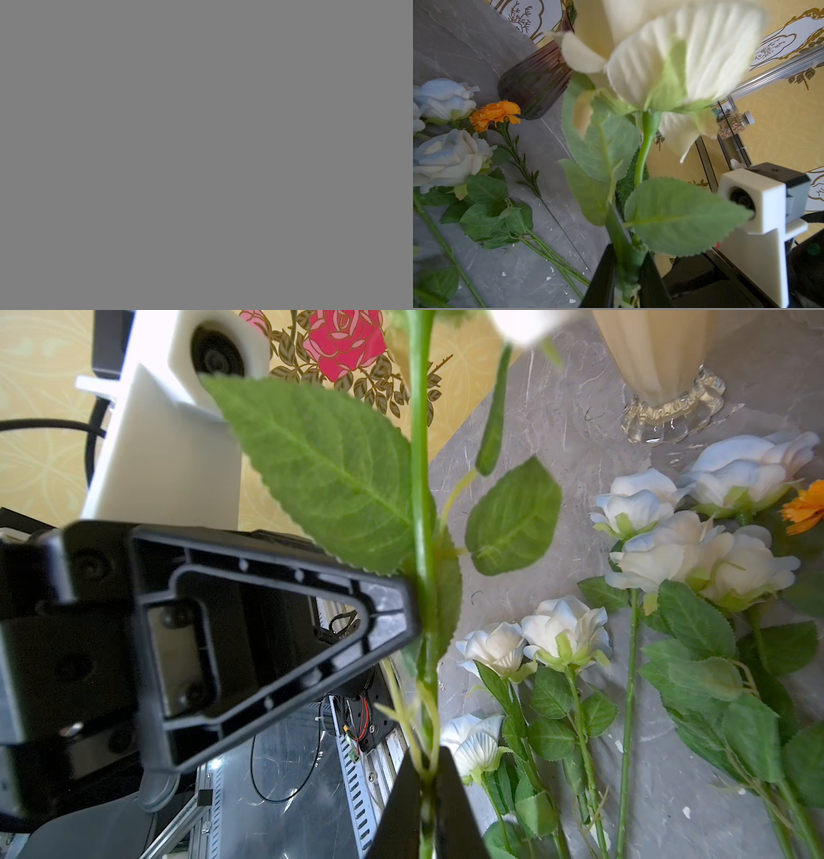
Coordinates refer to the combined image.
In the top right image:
Question: In image terms, is the orange marigold located at 494,114 left of the end effector? (Y/N)
Answer: Y

Question: Along the tool's pointing axis, how far past the tip is the orange marigold located at 494,114? Roughly is fine.
Answer: 22 cm

Question: In the wrist camera image, does the gripper need to move up or down to point straight at the orange marigold located at 494,114?
Answer: up

